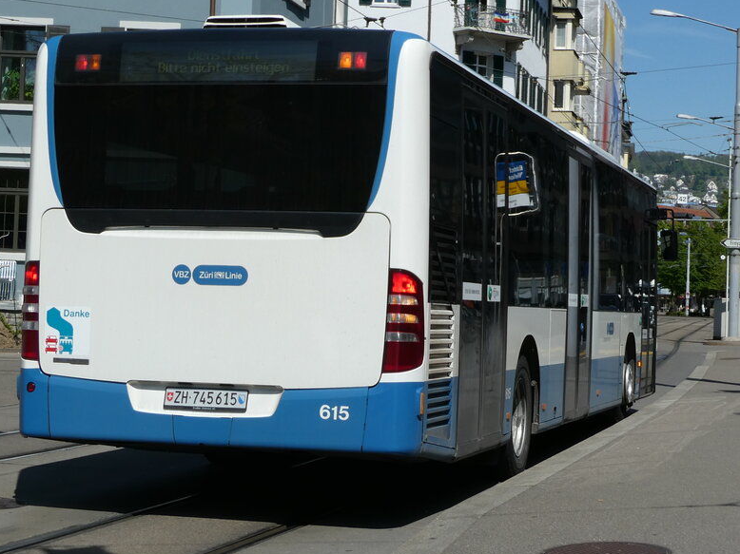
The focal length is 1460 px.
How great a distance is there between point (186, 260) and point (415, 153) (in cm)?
157

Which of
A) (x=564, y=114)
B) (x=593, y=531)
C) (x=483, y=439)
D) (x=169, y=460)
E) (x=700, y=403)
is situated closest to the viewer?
(x=593, y=531)

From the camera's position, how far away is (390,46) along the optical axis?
8.77 meters

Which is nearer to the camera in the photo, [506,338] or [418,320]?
[418,320]

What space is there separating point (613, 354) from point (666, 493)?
6523 mm

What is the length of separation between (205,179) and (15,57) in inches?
1025

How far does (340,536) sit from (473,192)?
2419 mm

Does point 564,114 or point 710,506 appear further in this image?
point 564,114

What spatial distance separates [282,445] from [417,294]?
3.97 ft

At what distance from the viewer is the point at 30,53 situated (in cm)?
3359

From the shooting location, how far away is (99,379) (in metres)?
9.14

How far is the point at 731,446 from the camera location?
41.6ft

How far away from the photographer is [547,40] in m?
69.6

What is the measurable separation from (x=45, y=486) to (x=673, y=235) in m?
11.7

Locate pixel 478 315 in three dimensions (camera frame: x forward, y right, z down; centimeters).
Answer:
(984, 74, 26)

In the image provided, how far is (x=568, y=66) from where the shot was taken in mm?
71267

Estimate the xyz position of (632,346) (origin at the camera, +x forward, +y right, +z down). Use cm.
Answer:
(1803, 325, 86)

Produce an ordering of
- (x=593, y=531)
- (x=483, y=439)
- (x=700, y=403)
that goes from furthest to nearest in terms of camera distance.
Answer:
(x=700, y=403), (x=483, y=439), (x=593, y=531)

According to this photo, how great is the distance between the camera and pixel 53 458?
41.3 feet

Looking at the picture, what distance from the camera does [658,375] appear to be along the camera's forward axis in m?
27.6

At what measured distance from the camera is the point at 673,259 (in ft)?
69.4

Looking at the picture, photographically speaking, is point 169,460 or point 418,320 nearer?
point 418,320

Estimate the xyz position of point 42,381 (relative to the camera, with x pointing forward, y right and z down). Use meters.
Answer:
(9.25, -2.07, 0.66)
